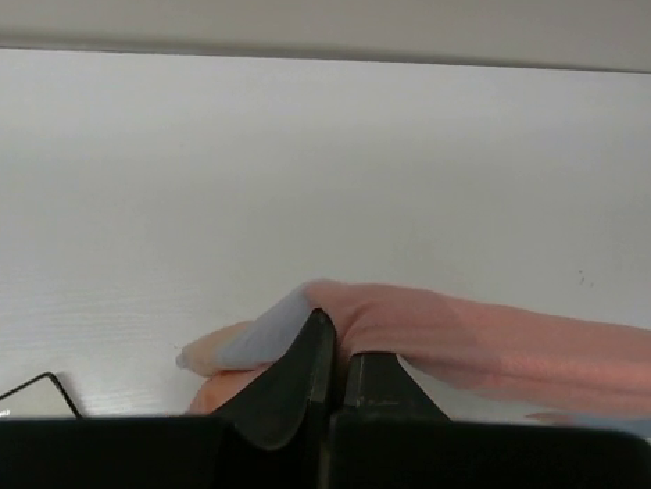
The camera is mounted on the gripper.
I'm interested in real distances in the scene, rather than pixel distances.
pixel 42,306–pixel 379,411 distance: 0.48 meters
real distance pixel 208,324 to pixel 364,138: 0.27 meters
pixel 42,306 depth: 0.49 meters
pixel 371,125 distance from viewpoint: 0.63 meters
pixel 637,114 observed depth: 0.75 meters
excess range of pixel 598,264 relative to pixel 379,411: 0.58 meters
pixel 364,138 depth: 0.62 meters
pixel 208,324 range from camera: 0.52 meters
